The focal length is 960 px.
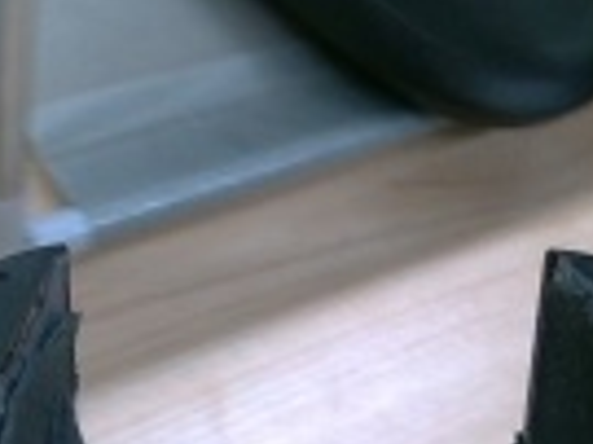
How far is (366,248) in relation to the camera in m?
0.27

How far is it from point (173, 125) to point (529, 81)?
10.0 cm

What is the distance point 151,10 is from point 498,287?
0.432ft

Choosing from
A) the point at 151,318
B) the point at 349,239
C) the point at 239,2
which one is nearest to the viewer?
the point at 151,318

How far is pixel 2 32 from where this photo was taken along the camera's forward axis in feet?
0.55

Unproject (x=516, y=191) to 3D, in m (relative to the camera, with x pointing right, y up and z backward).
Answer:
(0.066, 0.009, -0.300)

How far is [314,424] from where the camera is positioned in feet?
0.76

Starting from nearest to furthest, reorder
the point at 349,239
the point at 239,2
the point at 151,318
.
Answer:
the point at 151,318, the point at 349,239, the point at 239,2

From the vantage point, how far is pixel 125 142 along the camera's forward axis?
0.26 meters

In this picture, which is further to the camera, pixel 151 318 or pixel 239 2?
pixel 239 2

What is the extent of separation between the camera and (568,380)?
0.329 feet

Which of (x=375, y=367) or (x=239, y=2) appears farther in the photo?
(x=239, y=2)

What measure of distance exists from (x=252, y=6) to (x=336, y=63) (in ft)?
0.11

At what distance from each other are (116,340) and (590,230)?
0.501 ft

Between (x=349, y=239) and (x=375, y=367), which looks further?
(x=349, y=239)

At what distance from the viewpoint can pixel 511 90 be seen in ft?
0.90

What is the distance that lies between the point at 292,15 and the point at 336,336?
0.11 meters

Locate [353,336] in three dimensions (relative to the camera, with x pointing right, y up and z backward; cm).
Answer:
(1.4, -3.0, -25.0)

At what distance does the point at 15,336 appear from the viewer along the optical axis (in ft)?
0.27

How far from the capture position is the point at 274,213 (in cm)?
26.7

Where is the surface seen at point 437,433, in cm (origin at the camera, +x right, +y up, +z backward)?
(3.5, -5.3, -24.0)

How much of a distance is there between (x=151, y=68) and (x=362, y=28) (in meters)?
0.06

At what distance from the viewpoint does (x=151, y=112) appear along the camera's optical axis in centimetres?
26.8
